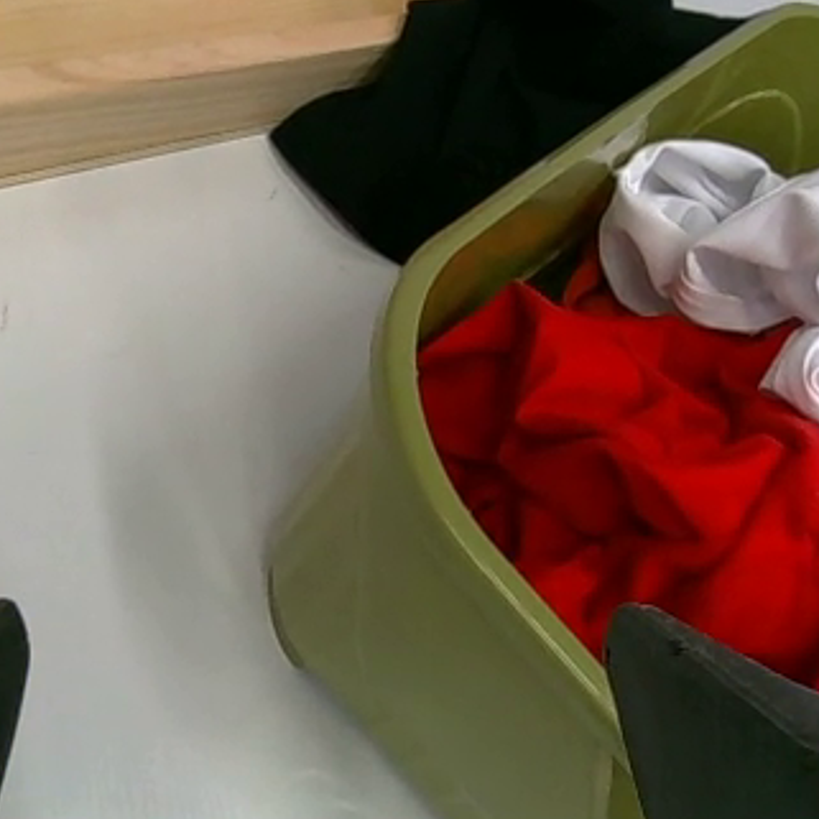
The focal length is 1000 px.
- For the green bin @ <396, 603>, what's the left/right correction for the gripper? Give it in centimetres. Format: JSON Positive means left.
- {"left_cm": -1.9}
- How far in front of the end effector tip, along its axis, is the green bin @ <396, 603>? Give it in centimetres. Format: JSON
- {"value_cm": 8.4}
